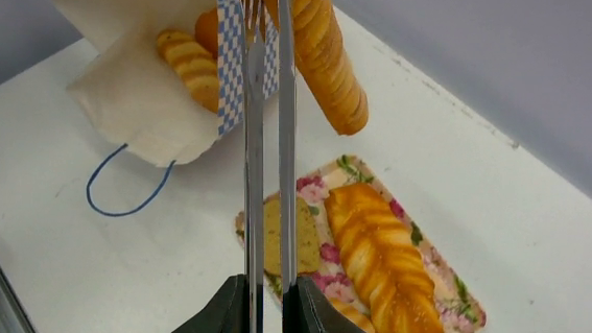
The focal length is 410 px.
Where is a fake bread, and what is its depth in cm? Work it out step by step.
Pixel: (193, 63)
Edge pixels: (180, 79), (211, 55)
Apparent size = √((211 − 180)² + (79 − 55)²) = 39 px
Physical size ≈ 6.0 cm
Distance = focal length × physical size / apparent size = 410 × 6.0 / 39 = 63.1 cm
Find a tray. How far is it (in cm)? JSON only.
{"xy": [462, 313], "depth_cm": 51.3}
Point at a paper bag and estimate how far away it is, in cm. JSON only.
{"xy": [133, 97], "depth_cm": 61.9}
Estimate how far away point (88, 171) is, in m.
0.62
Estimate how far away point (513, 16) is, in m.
0.53
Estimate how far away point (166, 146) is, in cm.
58.7
